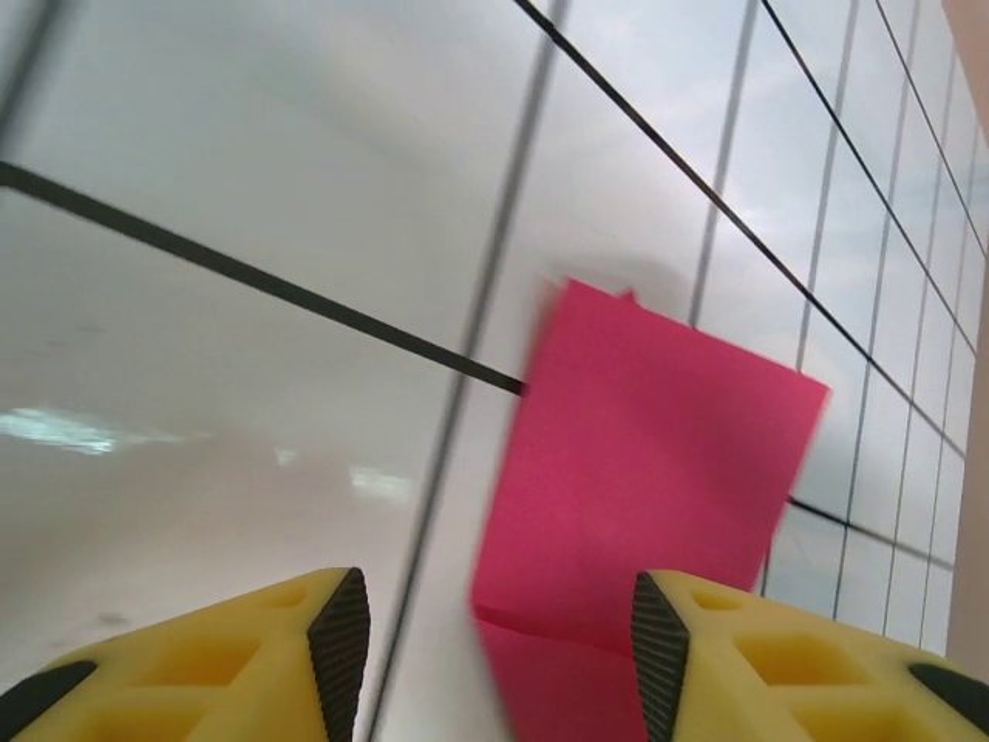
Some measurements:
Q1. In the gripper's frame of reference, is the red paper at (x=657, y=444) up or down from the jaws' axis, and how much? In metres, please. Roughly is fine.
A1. Down 0.03 m.

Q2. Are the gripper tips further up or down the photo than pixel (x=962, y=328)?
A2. Down.

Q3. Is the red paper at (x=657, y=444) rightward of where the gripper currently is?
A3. Yes.

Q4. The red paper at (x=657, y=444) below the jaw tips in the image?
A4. No.

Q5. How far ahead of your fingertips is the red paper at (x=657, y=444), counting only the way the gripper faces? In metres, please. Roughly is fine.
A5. Roughly 0.09 m.

